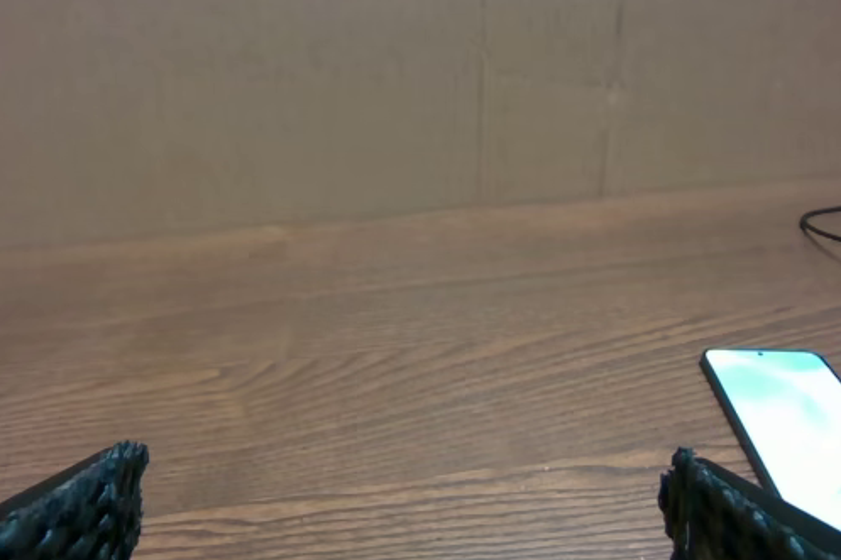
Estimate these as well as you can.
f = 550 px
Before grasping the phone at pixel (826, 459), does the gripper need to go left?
No.
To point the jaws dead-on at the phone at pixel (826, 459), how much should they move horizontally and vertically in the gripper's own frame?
Right 22.1 cm and down 13.9 cm.
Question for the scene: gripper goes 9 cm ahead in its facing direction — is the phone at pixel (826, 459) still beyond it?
Yes.
